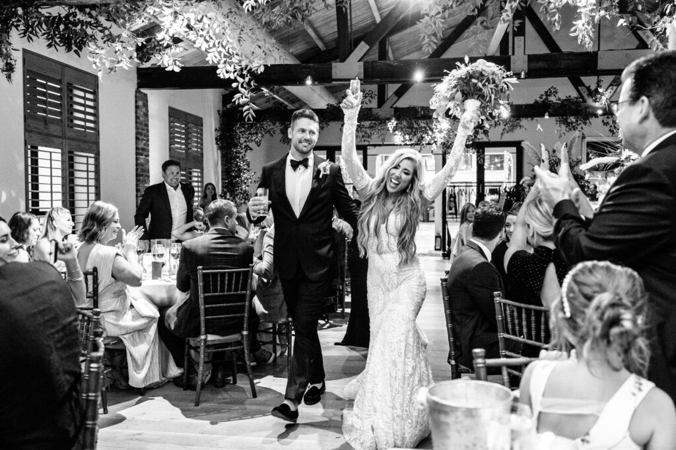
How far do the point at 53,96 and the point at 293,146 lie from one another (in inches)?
155

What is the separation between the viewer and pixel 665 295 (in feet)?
4.99

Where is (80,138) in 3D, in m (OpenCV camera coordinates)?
(-2.91, -0.98, 6.89)

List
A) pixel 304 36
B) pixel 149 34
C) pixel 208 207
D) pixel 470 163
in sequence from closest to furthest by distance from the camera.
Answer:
pixel 208 207
pixel 149 34
pixel 304 36
pixel 470 163

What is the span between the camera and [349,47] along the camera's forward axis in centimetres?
820

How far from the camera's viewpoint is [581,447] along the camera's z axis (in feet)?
3.84

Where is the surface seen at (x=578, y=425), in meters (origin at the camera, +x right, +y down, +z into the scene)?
(0.49, 0.40, 1.23)

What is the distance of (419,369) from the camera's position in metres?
3.31

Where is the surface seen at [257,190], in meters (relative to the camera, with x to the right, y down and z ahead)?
(-0.47, -0.20, 3.57)

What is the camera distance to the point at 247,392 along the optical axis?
423 centimetres

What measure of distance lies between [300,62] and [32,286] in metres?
10.8

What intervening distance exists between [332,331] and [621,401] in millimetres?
5214

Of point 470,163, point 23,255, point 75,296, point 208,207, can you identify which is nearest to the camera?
point 23,255

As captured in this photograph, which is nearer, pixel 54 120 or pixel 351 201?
pixel 351 201

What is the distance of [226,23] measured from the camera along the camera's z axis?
4.77 m

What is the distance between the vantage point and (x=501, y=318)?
8.68ft

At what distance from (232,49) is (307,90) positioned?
26.8 feet

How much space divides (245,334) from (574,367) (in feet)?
9.99

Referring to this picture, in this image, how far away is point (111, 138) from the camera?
25.1 feet

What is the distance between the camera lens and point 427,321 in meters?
6.85

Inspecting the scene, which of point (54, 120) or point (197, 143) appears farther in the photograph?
point (197, 143)

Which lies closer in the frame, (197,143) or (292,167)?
(292,167)

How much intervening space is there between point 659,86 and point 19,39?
5852 mm
